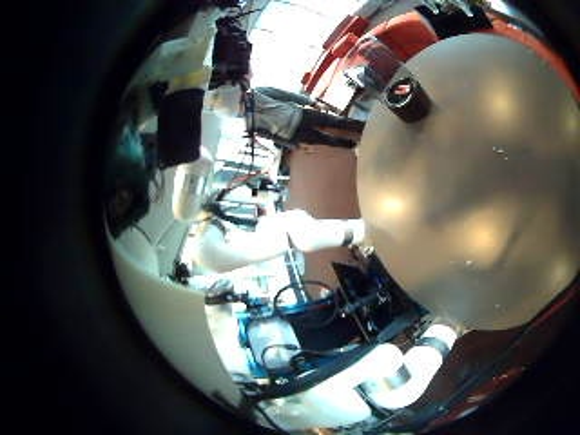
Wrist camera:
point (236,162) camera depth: 404 centimeters
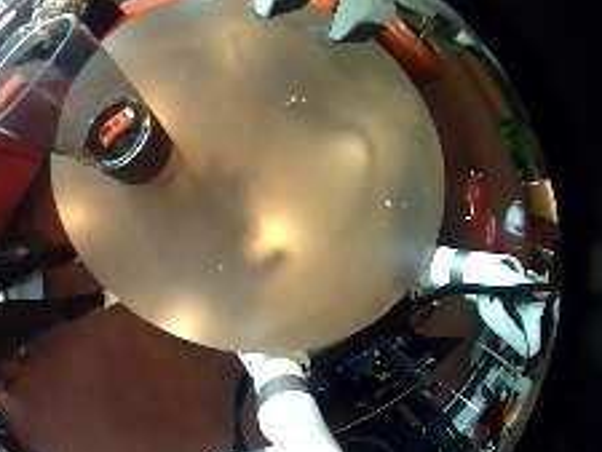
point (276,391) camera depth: 24 centimeters
